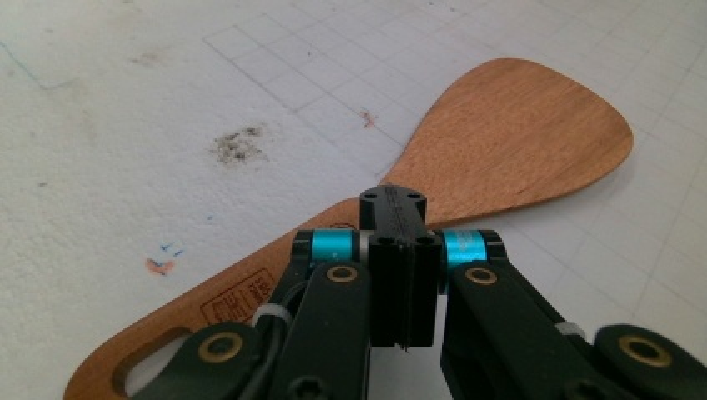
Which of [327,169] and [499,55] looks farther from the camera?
[499,55]

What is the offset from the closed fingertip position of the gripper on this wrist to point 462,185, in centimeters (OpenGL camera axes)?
(2.6, 1.1, -0.8)

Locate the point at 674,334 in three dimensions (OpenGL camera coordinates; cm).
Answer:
(10.3, -4.3, -11.4)

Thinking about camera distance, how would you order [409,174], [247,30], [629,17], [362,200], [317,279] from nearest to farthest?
[317,279] → [362,200] → [409,174] → [247,30] → [629,17]

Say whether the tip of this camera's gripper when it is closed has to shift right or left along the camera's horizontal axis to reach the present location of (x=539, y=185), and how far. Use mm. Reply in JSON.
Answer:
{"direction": "right", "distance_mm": 56}

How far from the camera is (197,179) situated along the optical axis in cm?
12.8

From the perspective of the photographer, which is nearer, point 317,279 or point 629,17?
point 317,279

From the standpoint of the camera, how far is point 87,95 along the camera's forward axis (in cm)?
14.7

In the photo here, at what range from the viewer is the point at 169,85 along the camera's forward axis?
0.514 feet

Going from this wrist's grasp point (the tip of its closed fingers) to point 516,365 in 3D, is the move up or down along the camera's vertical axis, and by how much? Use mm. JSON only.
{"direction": "down", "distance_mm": 16}

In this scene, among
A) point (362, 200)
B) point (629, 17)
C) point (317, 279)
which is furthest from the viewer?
point (629, 17)

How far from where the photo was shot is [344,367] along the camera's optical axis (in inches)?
1.90

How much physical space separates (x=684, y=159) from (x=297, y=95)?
7.06 inches

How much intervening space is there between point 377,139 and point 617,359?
0.373 feet

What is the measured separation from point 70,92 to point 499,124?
0.582ft

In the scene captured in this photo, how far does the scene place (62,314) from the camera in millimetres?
97

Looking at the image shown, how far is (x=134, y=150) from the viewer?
0.436 feet

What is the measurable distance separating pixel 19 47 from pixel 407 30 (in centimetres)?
18.8

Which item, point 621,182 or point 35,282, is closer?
point 35,282

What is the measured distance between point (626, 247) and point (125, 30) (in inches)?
9.44

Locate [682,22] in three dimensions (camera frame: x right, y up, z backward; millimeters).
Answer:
(229, 122, -249)

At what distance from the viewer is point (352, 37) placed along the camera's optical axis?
0.20 metres

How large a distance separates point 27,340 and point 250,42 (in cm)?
15.0

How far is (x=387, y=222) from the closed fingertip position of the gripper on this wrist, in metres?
0.03

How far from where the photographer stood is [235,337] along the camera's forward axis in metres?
0.06

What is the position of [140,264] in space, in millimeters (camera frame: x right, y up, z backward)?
(-63, -20, -107)

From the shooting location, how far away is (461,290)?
65 mm
